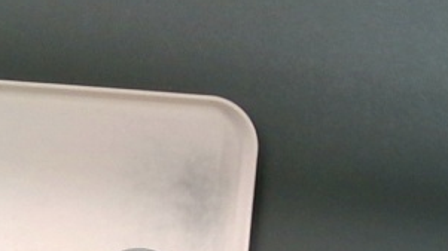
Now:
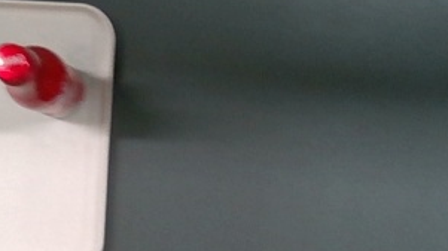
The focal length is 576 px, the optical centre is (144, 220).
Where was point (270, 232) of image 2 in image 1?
out of view
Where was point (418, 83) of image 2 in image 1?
out of view
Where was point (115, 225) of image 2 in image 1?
out of view
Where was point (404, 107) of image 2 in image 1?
out of view
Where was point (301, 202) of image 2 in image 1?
out of view
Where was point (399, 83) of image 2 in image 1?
out of view
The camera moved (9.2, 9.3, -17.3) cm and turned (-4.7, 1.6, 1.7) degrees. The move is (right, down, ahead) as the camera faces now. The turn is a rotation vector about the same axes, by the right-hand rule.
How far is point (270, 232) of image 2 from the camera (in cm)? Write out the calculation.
In image 1: out of view, so can't triangulate
Depth by eye ~ 58.2 cm
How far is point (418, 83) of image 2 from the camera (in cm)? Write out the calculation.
In image 1: out of view, so can't triangulate
Depth by eye ~ 56.3 cm
